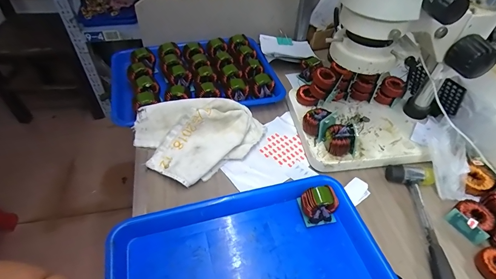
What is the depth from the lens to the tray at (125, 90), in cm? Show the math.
Opposite edges: (110, 112), (282, 83)
Real size across the line of sight ≈ 36.2 cm
Size in pixels = √((282 − 110)² + (112 − 83)²) = 174 px
Focal length ≈ 290 px
Distance from the camera = focal length × real size ÷ size in pixels = 290 × 36.2 ÷ 174 = 60.3 cm
